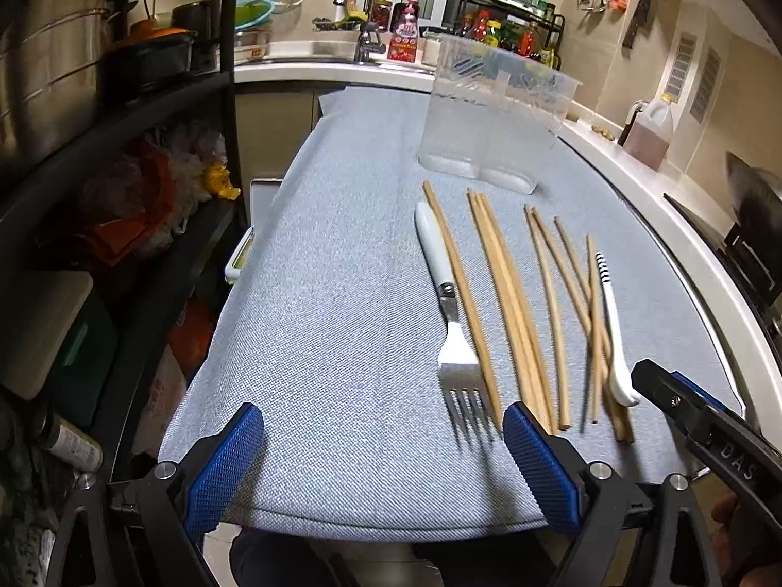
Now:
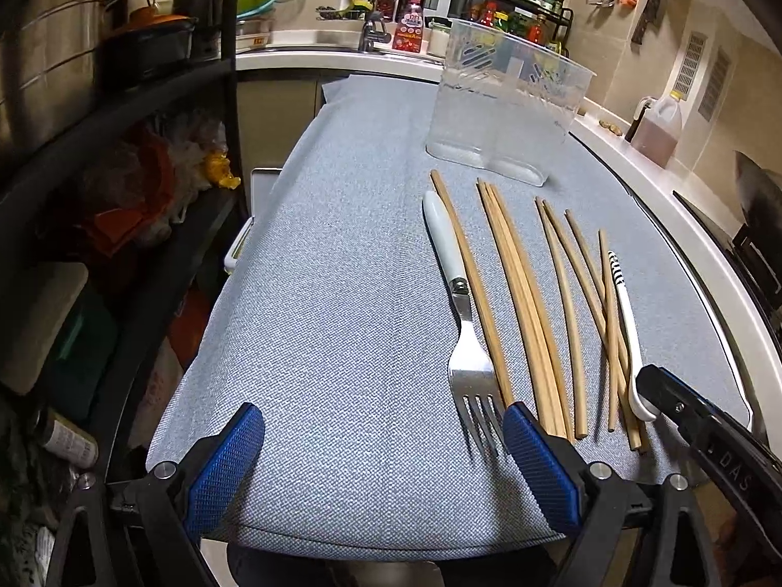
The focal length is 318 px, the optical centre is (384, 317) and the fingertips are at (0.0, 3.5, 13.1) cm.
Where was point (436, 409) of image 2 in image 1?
[425, 402]
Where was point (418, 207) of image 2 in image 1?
[410, 217]
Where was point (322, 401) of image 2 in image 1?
[321, 393]
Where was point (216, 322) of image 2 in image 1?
[224, 326]
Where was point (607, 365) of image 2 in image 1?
[592, 361]
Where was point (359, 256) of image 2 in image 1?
[355, 264]
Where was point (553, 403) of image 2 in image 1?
[536, 397]
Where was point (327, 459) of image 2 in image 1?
[327, 445]
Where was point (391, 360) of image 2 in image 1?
[384, 357]
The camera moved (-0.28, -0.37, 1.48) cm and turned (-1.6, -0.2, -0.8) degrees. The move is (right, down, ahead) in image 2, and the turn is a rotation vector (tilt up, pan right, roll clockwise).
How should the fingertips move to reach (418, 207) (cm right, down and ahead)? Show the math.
Same point in image 1: (410, 217)
Lens distortion: small
With the camera's turn undone = (410, 217) rotated by (1.6, 0.2, 0.8) degrees = (413, 208)
Parallax in x = 413 - 418 = -5 px, too small to triangulate
Depth ≈ 22.6 cm
Right of the camera ≈ 2.5 cm
Down from the camera ≈ -8.2 cm
Offset = (right, down, depth) - fingertips = (2.5, -8.2, 22.6) - (0.0, 3.5, 13.1) = (2.5, -11.7, 9.5) cm
Between the fingers? no
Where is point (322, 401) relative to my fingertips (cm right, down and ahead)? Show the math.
Same point in image 1: (321, 393)
Lens distortion: small
With the camera's turn undone = (321, 393) rotated by (1.6, 0.2, 0.8) degrees = (322, 383)
Parallax in y = 383 - 401 = -18 px
Pixels from centre = 383 - 317 = 66 px
Depth = (focal length · move down - pixels from centre · move ahead) / parallax = (318 · (-0.37) - 66 · 1.48) / (-18) = (-117.66 - 97.68) / (-18) = -215.34 / (-18) = 12.0 cm
Right of the camera = (x - centre x) · depth / focal length = (322 - 384) · 12.0 / 318 = -2.3 cm
Down from the camera = (y - centre y) · depth / focal length = (401 - 317) · 12.0 / 318 = 3.2 cm
Offset = (right, down, depth) - fingertips = (-2.3, 3.2, 12.0) - (0.0, 3.5, 13.1) = (-2.3, -0.3, -1.1) cm
Between the fingers? maybe
